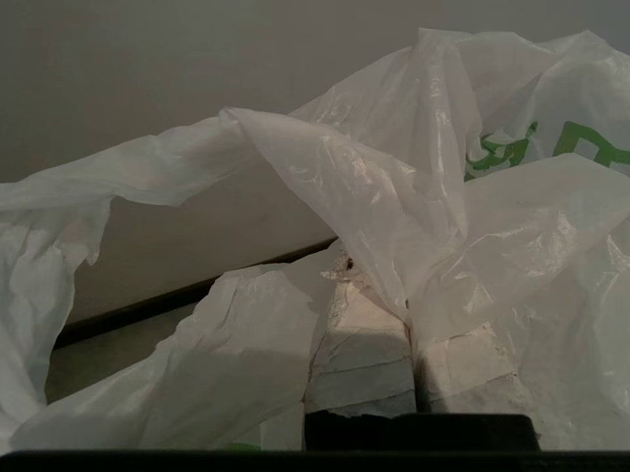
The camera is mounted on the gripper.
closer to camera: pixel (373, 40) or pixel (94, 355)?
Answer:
It's pixel (373, 40).
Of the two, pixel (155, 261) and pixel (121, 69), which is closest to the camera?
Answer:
Pixel (121, 69) is closer to the camera.
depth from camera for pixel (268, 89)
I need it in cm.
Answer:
It's 69 centimetres away.
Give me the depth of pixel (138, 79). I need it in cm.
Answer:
Somewhere near 62 centimetres.
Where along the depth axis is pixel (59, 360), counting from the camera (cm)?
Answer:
Estimated at 89 centimetres.
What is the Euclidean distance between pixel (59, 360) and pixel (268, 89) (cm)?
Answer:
Roughly 68 centimetres in a straight line.
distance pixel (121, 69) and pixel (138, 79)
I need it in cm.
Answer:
2 centimetres
